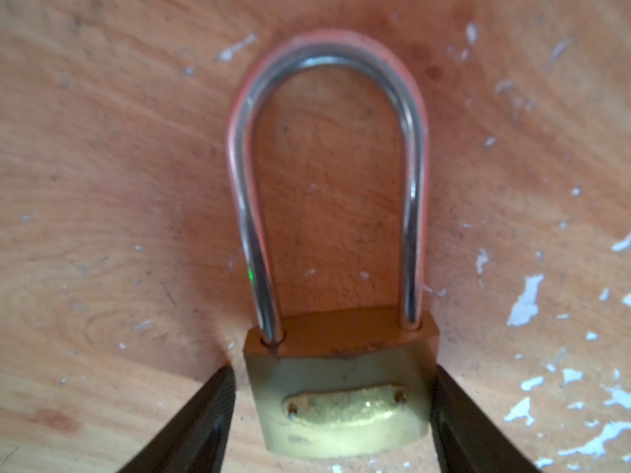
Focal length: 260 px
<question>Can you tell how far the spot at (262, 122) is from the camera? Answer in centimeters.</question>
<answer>6.4cm</answer>
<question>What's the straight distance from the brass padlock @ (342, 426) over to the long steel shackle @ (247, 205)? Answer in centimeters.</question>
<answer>6.8cm</answer>
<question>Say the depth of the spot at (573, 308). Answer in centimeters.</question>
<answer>8.8cm</answer>
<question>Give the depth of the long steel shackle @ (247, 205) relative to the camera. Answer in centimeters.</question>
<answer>6.8cm</answer>
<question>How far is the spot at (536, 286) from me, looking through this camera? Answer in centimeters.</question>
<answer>8.4cm</answer>
